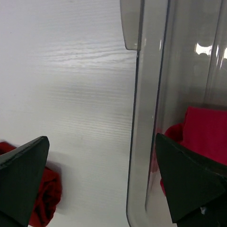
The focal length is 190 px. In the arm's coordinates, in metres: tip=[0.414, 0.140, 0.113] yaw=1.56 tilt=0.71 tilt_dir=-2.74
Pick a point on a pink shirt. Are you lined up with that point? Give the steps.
Pink shirt: at (220, 137)
Spot straight below the gripper: (127, 115)
Offset right in the image ~ 0.097 m
Offset up in the image ~ -0.010 m
Image right, in the arm's axes = (cos(yaw), sin(yaw)) = (cos(1.56), sin(1.56)) = (0.011, 1.000)
Image up, in the arm's axes = (-sin(yaw), cos(yaw)) = (-1.000, 0.011)
Move = offset right * image right + offset up * image up = 0.097 * (0.011, 1.000) + (-0.010) * (-1.000, 0.011) = (0.011, 0.097) m
New position = tip + move = (0.414, 0.140) + (0.011, 0.097) = (0.425, 0.237) m
Distance to move = sqrt(0.011**2 + 0.097**2) = 0.098 m
Lined up (within 0.02 m)? 0.098 >= 0.02, so no
